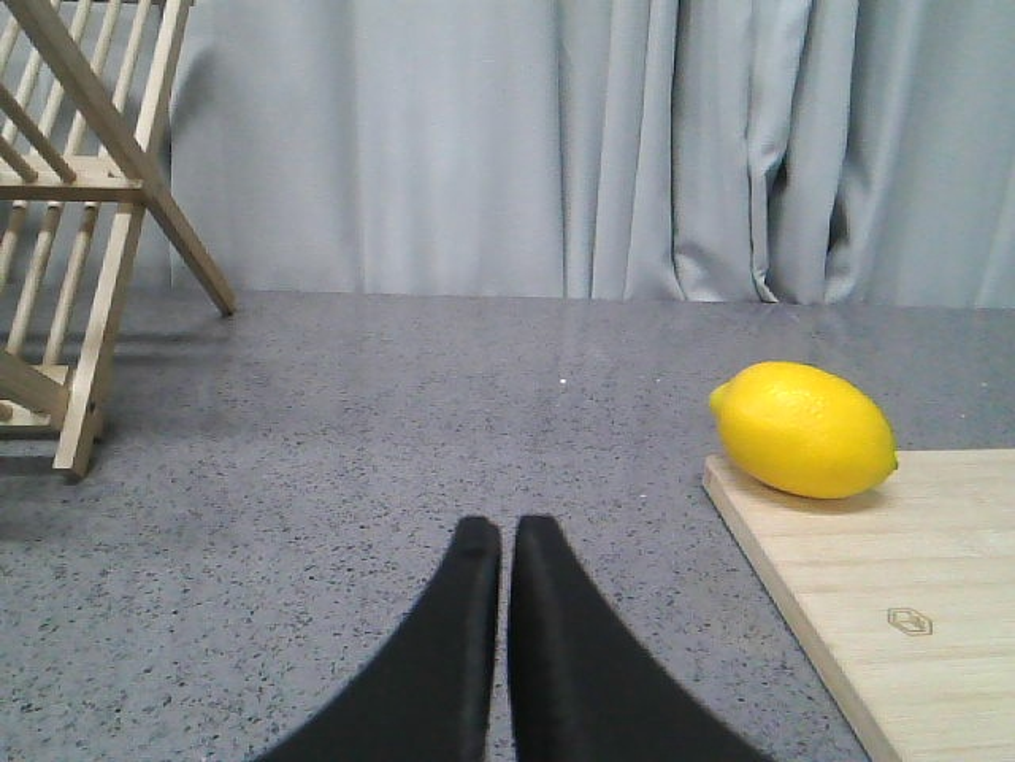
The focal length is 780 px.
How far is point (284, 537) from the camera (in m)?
0.39
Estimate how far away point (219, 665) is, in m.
0.31
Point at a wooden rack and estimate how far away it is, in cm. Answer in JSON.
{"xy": [54, 396], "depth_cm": 41.7}
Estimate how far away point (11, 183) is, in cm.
47.2
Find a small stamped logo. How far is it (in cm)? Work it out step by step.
Pixel: (911, 623)
Edge pixels: (888, 622), (931, 622)
Size in pixels = 931 - 888 = 43 px
Real size ≈ 1.8 cm
Distance = focal length × real size / size in pixels = 780 × 1.8 / 43 = 32.7 cm
